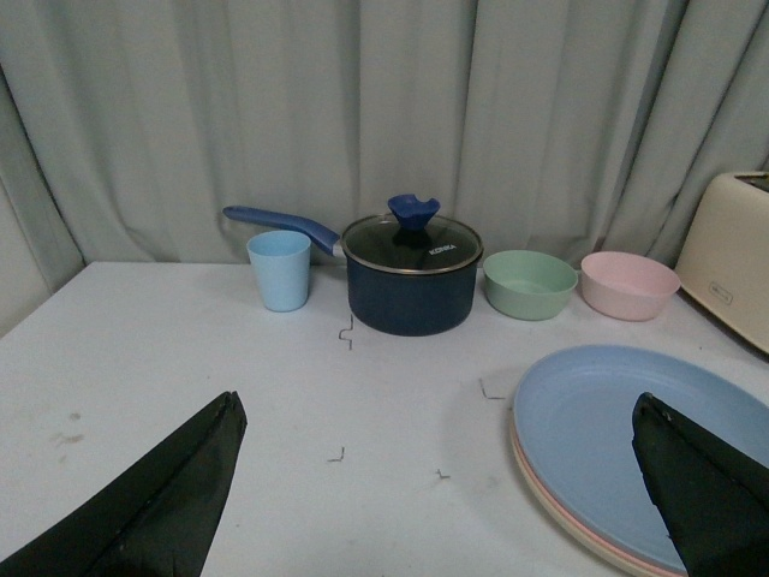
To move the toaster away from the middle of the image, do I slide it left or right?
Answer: Right
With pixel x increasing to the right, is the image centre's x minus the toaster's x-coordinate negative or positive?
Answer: Negative
